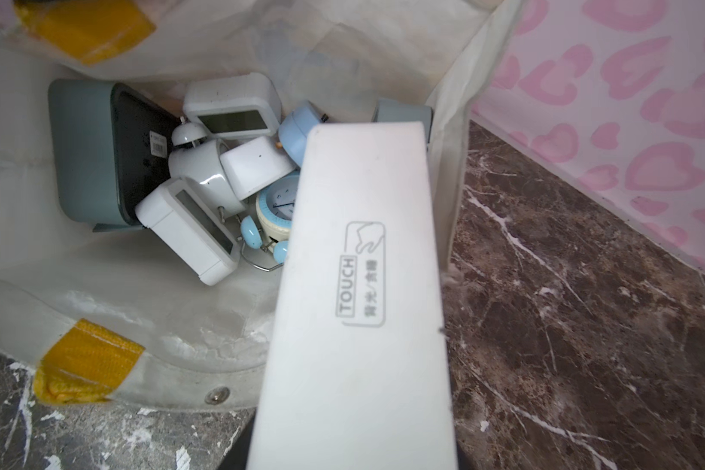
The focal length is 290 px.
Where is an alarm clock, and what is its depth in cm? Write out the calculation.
Pixel: (174, 213)
Edges: (171, 248), (213, 213)
Apparent span = sqrt((213 - 171)^2 + (248 - 213)^2) = 55 px
Physical span: about 4.7 cm
Distance from the camera = focal length * physical span / apparent span = 290 * 4.7 / 55 = 24.8 cm
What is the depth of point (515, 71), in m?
0.406
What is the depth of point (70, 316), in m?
0.168
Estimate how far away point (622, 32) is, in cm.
31.8
